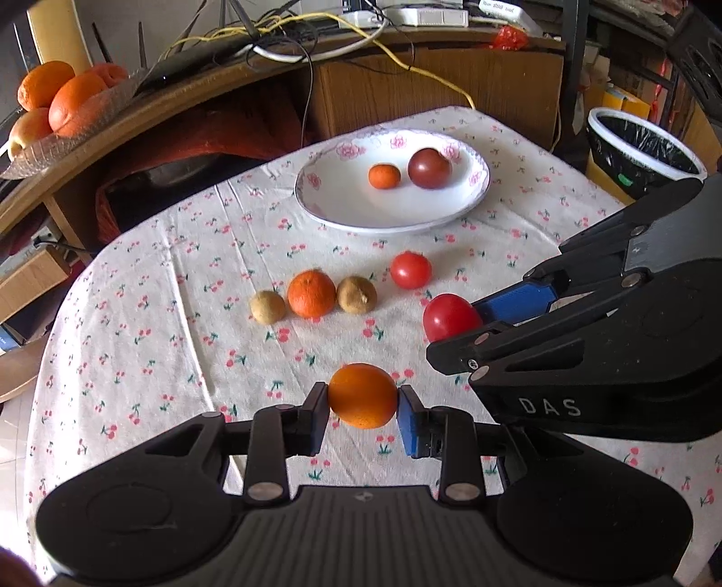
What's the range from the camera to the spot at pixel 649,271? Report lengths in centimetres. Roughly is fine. Maybe 7 cm.
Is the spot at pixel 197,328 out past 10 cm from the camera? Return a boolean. true
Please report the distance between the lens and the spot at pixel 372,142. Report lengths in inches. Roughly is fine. Roughly 14 in from the viewpoint.
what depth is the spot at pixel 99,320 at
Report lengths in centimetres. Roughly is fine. Roughly 26 cm.
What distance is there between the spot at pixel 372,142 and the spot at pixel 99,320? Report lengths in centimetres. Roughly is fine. Looks like 35 cm.
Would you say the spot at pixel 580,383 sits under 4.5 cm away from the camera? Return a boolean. false
